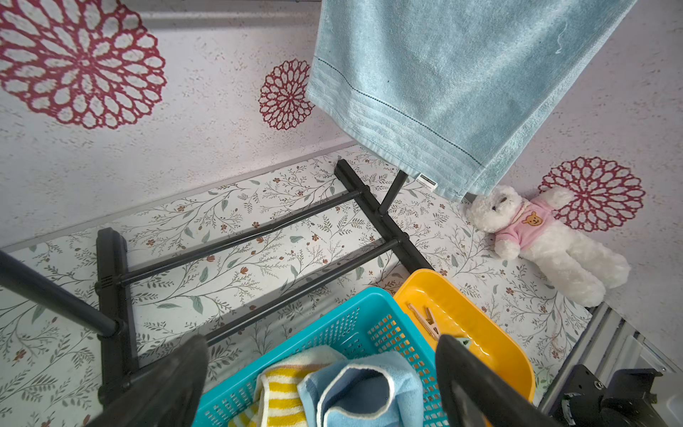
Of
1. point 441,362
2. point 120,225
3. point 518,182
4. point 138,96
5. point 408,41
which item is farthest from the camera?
point 518,182

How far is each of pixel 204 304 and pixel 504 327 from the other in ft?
2.014

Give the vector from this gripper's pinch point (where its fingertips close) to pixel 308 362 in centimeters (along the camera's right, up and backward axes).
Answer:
(-2.3, -14.7, -23.9)

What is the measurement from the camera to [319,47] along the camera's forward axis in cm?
37.2

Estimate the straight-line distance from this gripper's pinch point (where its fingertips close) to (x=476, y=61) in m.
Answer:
0.331

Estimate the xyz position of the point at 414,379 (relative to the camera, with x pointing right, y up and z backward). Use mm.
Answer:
(91, -159, -241)

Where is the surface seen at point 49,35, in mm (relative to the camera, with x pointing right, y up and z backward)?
(-393, 237, -339)

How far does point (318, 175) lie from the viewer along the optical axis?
2.220ft

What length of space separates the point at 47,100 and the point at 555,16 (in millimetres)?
689

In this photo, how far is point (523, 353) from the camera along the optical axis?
0.415m

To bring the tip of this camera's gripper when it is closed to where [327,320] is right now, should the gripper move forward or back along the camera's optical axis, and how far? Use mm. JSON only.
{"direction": "forward", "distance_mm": 258}

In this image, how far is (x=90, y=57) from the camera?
14.75 inches

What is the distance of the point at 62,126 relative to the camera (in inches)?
16.55

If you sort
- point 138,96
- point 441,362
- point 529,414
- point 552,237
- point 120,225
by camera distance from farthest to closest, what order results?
point 552,237 > point 120,225 > point 138,96 > point 441,362 > point 529,414

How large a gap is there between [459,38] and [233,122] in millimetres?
467

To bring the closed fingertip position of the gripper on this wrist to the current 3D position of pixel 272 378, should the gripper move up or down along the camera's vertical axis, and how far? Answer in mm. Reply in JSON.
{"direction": "down", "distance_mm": 138}

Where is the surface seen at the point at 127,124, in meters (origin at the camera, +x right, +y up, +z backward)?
(-0.383, 0.158, -0.464)

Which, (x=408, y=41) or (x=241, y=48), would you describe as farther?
(x=241, y=48)

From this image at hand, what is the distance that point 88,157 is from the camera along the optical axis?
474 mm

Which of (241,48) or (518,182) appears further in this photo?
(518,182)

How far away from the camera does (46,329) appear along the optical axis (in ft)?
1.236

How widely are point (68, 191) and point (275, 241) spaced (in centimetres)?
44.1

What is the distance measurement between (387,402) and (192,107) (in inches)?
22.35

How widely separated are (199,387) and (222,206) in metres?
0.527

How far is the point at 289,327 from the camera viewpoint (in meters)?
0.437

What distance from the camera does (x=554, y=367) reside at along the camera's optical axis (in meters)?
0.478

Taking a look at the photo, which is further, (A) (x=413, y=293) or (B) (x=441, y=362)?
(A) (x=413, y=293)
